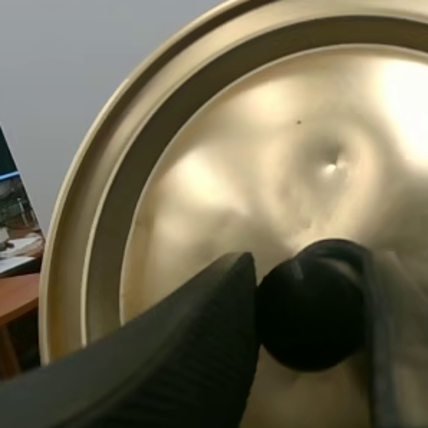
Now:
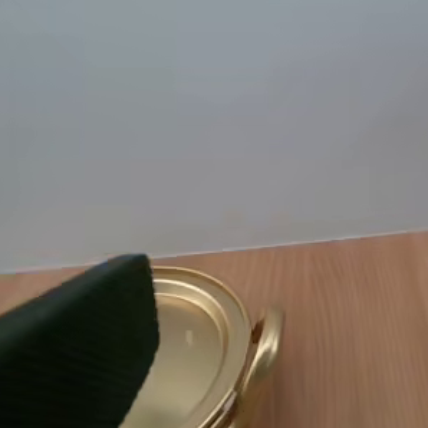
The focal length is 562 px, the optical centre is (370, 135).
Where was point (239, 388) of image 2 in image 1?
out of view
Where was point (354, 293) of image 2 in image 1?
out of view
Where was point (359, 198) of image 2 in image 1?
out of view
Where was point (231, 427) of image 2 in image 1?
out of view
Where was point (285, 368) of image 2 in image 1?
out of view
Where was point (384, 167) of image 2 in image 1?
out of view
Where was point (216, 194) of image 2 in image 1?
out of view
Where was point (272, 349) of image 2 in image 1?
out of view
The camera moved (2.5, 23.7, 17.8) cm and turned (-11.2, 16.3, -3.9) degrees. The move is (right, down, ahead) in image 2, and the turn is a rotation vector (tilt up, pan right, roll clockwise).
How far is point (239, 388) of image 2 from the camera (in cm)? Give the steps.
Match in image 1: out of view, so can't triangulate
Depth ≈ 27.9 cm
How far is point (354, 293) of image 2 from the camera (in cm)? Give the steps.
Match in image 1: out of view, so can't triangulate
Depth ≈ 44.7 cm
